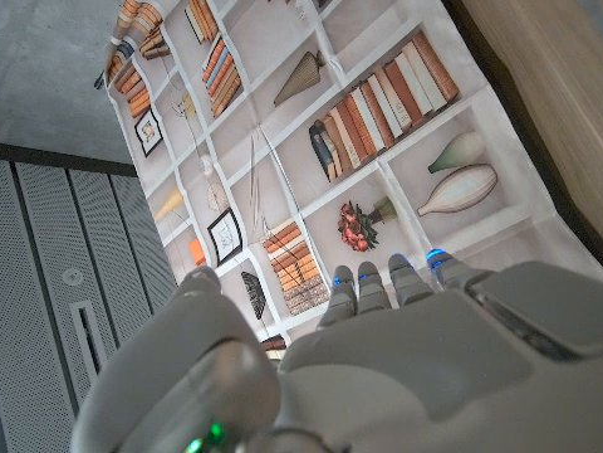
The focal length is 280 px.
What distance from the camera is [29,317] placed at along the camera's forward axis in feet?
3.25

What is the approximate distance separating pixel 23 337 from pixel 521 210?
147.8 centimetres

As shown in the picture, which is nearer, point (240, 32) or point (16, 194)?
point (240, 32)

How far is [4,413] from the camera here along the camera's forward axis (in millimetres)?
834

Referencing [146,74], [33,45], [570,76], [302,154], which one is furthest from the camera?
[33,45]

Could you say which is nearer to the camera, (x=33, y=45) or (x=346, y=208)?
(x=346, y=208)

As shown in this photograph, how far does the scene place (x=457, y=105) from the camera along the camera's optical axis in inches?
17.98

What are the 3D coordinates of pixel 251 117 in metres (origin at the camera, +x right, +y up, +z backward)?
(-0.118, 0.235, -0.669)

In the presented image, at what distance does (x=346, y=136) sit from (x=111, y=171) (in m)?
1.55

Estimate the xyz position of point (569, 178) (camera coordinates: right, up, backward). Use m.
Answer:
(0.376, 0.062, -0.402)

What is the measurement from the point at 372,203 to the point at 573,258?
0.30 m

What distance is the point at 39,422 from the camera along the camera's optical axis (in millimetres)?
883

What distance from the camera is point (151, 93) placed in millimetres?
825

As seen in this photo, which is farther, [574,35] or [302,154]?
[302,154]

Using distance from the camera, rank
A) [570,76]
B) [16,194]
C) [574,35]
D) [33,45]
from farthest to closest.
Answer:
[16,194] > [33,45] > [570,76] > [574,35]

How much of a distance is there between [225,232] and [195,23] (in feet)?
1.64

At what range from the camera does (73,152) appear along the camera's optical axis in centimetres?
140.8

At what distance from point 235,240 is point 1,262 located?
0.99 m

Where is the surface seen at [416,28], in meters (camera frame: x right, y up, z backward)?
(0.197, 0.312, -0.497)

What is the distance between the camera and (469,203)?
46.9cm

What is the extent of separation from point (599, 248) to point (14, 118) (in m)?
1.76

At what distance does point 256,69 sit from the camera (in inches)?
26.36

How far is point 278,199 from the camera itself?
631 millimetres
